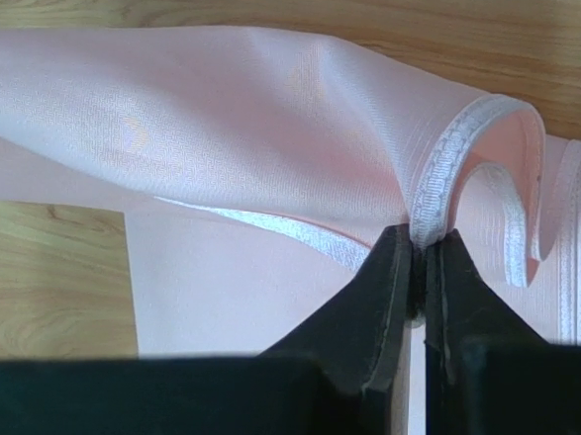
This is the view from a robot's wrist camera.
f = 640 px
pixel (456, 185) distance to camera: 13 cm
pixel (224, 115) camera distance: 17 cm
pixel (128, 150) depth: 17 cm
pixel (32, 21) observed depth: 38 cm
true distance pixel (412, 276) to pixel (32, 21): 33 cm
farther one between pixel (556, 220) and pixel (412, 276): Pixel (556, 220)
